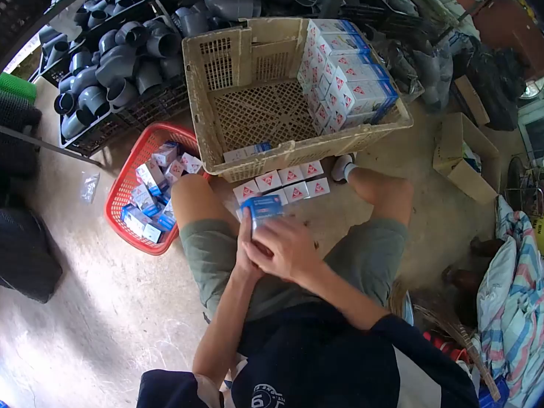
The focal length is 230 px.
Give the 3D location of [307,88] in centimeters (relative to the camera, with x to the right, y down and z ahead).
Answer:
(11.9, -36.6, 65.3)

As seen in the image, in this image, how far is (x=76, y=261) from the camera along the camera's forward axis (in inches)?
34.02

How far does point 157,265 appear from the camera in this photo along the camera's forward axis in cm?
91.2

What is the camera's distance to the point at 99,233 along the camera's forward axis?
35.20 inches

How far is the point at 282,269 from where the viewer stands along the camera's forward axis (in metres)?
0.357

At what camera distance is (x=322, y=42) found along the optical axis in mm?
448

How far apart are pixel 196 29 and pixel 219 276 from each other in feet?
2.611

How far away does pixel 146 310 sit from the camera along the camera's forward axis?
2.900 ft

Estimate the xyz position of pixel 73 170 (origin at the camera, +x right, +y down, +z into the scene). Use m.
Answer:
(-1.005, -0.182, 0.817)

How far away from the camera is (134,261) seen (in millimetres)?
894

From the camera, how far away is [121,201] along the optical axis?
746mm

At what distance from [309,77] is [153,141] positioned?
24.33 inches

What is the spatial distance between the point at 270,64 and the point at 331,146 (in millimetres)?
329

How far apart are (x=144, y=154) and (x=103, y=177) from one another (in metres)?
0.386

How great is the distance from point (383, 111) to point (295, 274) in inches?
17.55

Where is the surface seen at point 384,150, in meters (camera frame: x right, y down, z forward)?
(0.587, -0.274, 1.052)

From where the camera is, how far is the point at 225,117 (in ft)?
2.130

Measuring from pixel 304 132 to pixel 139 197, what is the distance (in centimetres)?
63.4
